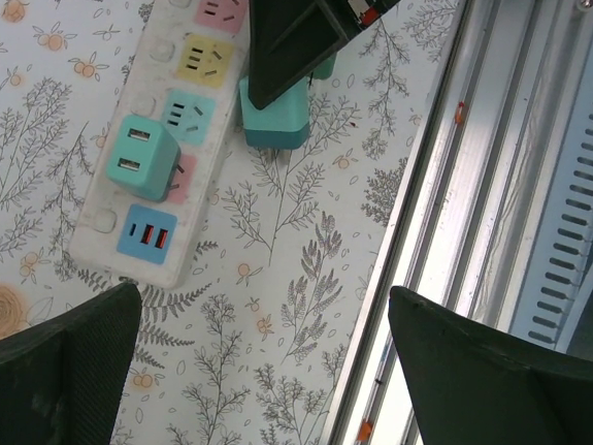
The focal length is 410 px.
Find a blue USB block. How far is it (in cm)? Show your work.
Position in the image: (279, 125)
Edge pixels: (242, 113), (308, 113)
Span in pixels = 308 - 242 = 66 px
Actual span ≈ 4.3 cm
Depth = focal length · actual span / span in pixels = 410 · 4.3 / 66 = 26.7 cm
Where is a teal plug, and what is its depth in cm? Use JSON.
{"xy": [144, 158], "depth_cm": 22.7}
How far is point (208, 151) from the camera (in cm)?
27.2
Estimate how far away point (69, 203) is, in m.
0.30
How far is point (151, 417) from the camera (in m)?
0.29
